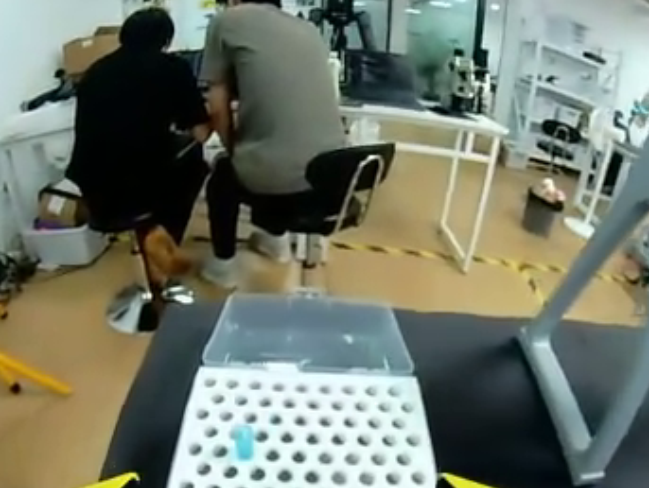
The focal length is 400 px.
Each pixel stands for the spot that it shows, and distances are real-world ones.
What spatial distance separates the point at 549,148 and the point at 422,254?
1588 millimetres

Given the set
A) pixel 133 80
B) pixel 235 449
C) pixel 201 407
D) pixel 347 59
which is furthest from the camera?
pixel 347 59

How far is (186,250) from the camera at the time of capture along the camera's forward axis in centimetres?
190.7

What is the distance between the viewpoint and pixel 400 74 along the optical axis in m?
1.774

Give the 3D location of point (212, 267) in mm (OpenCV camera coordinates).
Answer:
(-464, 92, 1637)

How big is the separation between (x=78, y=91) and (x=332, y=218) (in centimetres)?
92.4

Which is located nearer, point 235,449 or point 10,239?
point 235,449

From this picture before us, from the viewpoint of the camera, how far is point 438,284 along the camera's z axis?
1816mm

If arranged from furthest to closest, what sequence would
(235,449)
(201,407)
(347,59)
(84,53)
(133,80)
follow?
(84,53) > (347,59) > (133,80) > (201,407) > (235,449)

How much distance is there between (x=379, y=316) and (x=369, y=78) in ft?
5.510

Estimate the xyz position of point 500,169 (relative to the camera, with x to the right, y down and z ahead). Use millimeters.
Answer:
(1706, -795, 3642)

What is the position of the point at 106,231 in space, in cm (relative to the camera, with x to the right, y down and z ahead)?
(-73.0, -7.1, 123.0)

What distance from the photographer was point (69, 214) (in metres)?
1.626

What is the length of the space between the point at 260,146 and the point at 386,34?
15.542 feet

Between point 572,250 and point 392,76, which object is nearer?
point 392,76

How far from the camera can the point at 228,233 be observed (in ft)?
5.112

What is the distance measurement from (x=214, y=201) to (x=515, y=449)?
1395mm

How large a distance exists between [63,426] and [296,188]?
1037 mm

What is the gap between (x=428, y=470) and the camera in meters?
0.172

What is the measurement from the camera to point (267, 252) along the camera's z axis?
1877 millimetres

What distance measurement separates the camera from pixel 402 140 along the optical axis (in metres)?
3.942

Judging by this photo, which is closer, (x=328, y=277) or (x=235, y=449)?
(x=235, y=449)

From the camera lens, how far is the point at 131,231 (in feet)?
4.581
